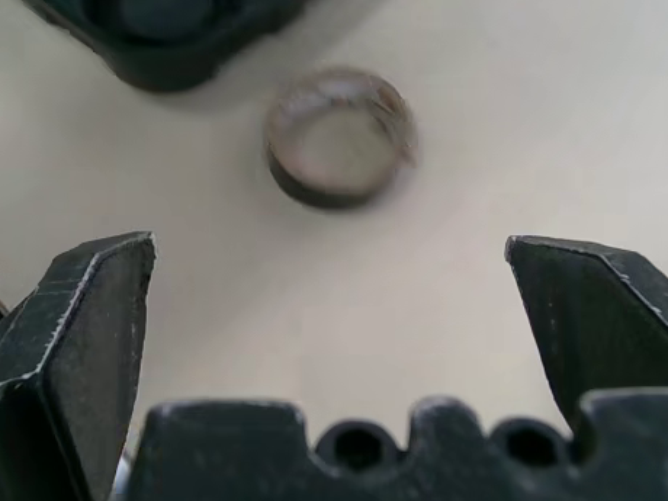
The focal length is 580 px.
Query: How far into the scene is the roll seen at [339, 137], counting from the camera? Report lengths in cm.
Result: I'd estimate 21.4 centimeters.
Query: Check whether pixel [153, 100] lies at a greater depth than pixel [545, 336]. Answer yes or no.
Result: yes
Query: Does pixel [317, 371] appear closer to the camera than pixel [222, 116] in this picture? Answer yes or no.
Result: yes
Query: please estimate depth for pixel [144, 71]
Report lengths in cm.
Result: It's about 20.2 centimeters away.
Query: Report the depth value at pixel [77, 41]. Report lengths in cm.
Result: I'd say 22.4 centimeters.
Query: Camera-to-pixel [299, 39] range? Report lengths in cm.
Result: The camera is 23.2 centimeters from pixel [299, 39].
